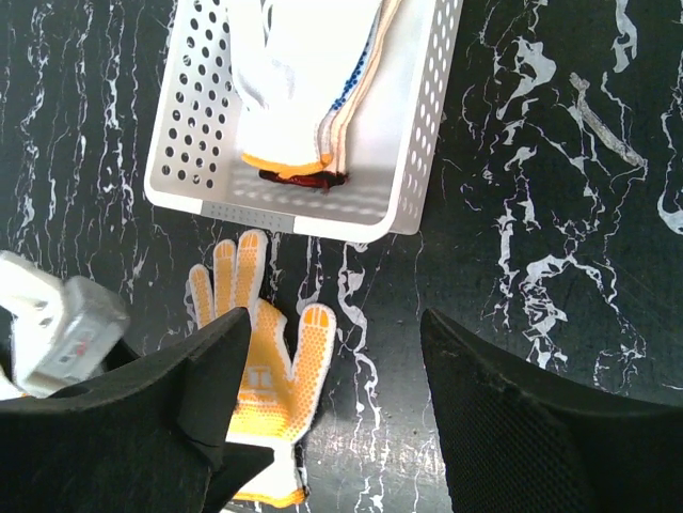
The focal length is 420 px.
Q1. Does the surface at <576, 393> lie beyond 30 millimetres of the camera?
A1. yes

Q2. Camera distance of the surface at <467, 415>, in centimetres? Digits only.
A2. 9.6

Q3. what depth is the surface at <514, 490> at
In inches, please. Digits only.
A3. 2.8

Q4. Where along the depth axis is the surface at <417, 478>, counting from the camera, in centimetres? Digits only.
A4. 30.1

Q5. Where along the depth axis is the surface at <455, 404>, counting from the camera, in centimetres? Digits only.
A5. 10.7

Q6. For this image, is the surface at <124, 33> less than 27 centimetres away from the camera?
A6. no

